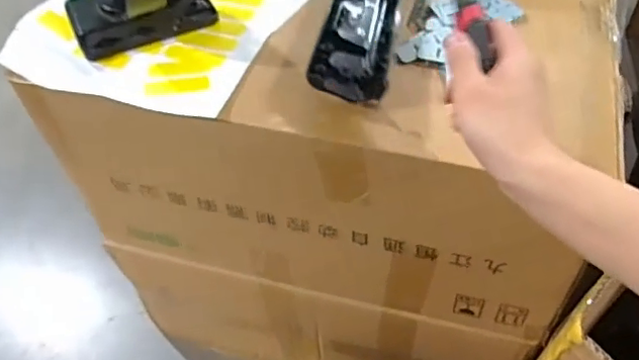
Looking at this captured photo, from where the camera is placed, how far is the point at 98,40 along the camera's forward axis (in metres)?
0.545

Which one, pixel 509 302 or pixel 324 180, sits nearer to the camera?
pixel 324 180

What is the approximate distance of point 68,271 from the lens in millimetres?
1022

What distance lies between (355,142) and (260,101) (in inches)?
3.71

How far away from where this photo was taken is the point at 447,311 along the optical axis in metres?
0.650

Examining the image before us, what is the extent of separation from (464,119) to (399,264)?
0.874 ft

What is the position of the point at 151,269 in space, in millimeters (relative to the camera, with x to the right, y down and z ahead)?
(-215, 114, 773)

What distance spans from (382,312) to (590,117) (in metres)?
0.331

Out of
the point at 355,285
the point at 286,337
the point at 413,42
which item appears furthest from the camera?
the point at 286,337

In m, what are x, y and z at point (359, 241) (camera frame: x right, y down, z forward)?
(0.041, 0.062, 0.593)

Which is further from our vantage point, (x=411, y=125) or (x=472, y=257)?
(x=472, y=257)

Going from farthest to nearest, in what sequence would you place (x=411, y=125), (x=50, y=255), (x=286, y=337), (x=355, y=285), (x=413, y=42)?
(x=50, y=255)
(x=286, y=337)
(x=355, y=285)
(x=413, y=42)
(x=411, y=125)

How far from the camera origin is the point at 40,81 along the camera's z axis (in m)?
0.542

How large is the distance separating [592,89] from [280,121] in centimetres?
28.7

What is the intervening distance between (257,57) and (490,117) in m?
0.268

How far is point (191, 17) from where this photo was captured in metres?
0.572

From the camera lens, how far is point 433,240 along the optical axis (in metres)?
0.563

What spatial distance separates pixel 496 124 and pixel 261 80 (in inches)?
9.79

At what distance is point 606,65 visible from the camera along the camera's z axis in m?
0.534

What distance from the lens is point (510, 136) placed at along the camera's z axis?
355mm

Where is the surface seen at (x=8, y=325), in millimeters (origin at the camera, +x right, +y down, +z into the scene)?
(-494, 231, 981)

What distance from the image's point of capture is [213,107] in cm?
51.0
